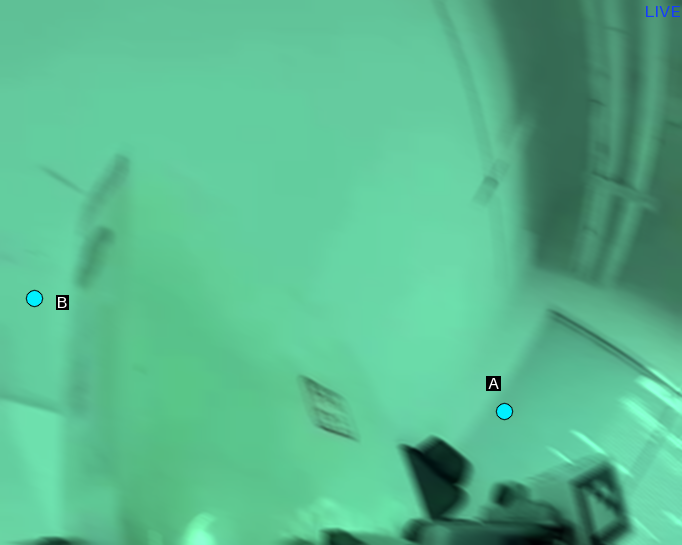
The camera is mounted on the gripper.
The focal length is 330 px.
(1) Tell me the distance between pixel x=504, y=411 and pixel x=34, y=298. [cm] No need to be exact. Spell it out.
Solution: Two hundred seventy-six centimetres
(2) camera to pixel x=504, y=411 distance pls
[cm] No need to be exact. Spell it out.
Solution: Two hundred thirty-six centimetres
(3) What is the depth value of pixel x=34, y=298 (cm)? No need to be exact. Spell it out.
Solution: Forty-three centimetres
